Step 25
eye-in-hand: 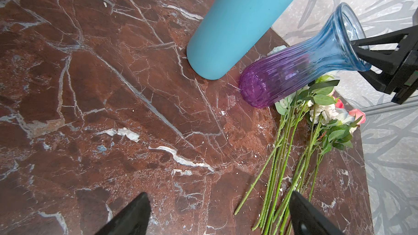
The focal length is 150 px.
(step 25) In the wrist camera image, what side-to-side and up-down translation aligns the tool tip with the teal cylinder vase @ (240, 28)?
0.033 m to the right and 0.090 m up.

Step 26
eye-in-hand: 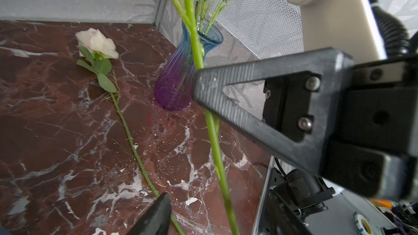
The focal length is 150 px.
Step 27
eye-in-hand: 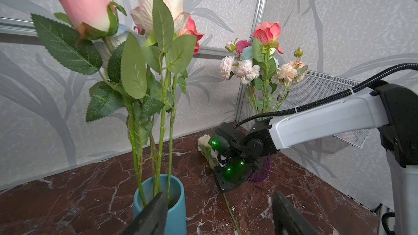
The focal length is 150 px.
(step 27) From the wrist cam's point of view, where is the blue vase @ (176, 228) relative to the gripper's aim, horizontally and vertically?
0.062 m to the left and 0.161 m down.

